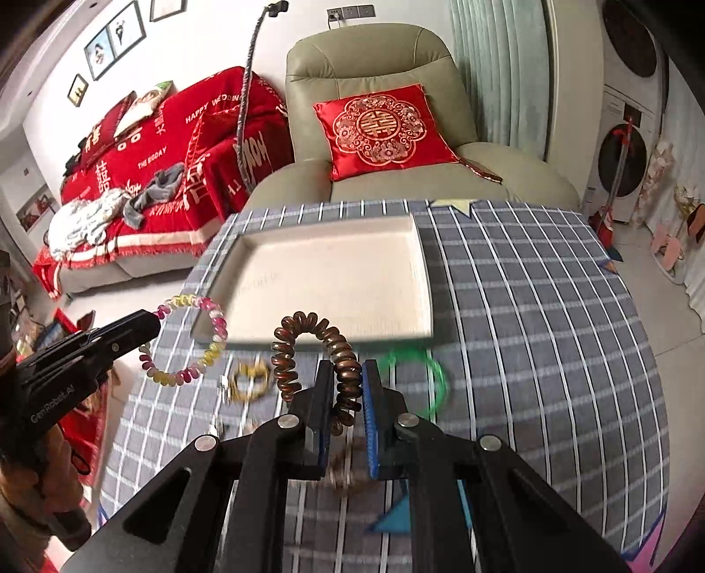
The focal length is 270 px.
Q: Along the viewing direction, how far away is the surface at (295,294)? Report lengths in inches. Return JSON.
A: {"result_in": 14.2}
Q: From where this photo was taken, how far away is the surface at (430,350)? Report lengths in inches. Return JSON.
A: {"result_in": 10.9}
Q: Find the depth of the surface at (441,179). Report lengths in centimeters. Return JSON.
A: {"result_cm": 66.6}
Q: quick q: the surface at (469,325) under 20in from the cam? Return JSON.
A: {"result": true}
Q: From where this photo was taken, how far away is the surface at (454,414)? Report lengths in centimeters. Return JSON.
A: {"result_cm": 23.0}
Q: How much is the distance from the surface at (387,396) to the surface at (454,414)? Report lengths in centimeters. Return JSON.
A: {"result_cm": 18.7}
